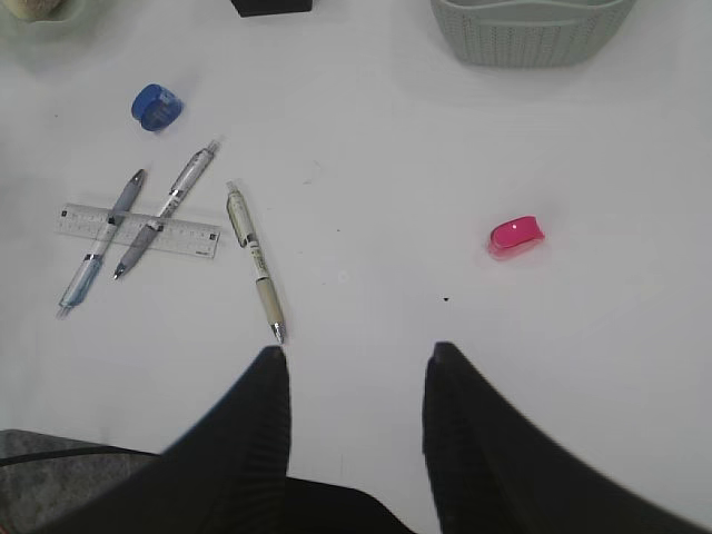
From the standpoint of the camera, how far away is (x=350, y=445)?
0.41 metres

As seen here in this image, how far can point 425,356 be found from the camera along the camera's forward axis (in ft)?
1.35

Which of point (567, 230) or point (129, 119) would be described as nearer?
point (567, 230)

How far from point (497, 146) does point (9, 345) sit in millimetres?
461

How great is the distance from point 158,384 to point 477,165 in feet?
1.04

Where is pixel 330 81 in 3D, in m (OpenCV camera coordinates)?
(-0.024, -0.147, 0.486)

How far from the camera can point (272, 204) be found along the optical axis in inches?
18.48

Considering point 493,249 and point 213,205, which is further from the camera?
point 213,205

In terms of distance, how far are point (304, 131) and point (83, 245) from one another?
22.7cm

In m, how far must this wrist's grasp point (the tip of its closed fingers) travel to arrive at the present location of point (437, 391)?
0.02

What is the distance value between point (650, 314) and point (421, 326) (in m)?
0.16

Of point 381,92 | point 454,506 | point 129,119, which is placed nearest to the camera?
point 454,506

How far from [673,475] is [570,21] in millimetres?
305

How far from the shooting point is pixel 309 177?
18.41 inches

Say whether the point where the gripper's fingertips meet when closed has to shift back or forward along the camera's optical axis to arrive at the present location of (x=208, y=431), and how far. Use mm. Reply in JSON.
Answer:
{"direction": "back", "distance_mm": 39}

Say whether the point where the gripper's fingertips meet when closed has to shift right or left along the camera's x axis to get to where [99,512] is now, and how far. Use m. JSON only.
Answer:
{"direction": "left", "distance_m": 0.028}

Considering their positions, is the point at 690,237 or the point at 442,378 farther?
the point at 690,237

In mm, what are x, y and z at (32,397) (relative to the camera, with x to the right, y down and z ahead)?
(-282, 131, 477)

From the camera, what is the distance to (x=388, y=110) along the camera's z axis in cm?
46.6

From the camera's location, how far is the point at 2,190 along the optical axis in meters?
0.54

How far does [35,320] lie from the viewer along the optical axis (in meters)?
0.49

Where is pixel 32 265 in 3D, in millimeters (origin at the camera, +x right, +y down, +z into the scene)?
(-300, 17, 508)

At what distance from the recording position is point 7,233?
0.52 m

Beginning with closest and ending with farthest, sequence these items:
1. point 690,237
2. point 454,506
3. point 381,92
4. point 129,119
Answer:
1. point 454,506
2. point 690,237
3. point 381,92
4. point 129,119

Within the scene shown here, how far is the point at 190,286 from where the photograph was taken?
1.533 ft

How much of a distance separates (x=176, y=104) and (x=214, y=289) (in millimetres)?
177

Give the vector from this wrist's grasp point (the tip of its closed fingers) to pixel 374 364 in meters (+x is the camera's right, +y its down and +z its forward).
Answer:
(0.014, 0.065, 0.297)
